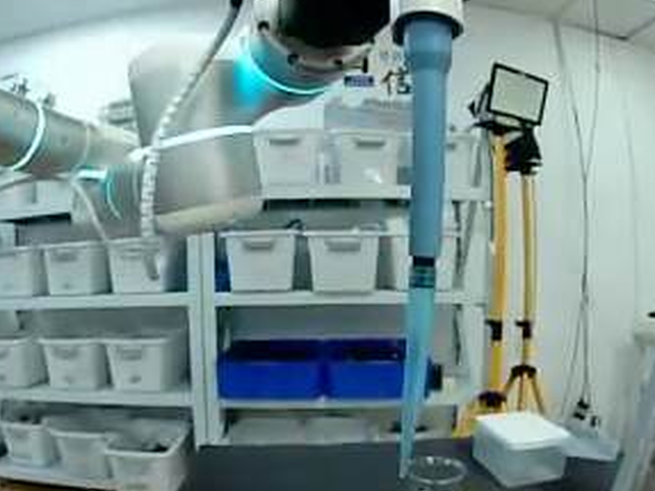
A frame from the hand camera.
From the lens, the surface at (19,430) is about 1.822 m away.
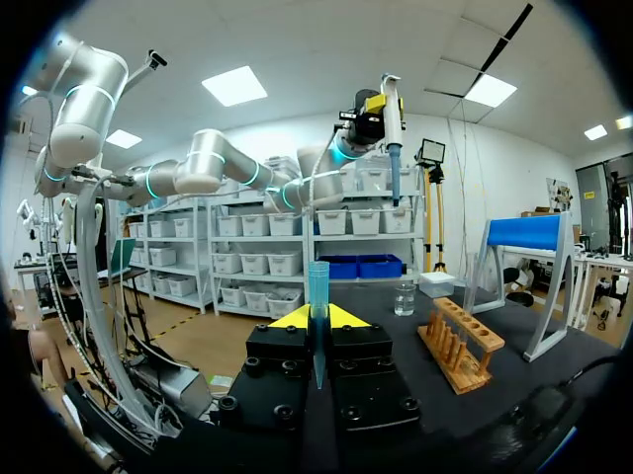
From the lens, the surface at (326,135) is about 2.590 m away.
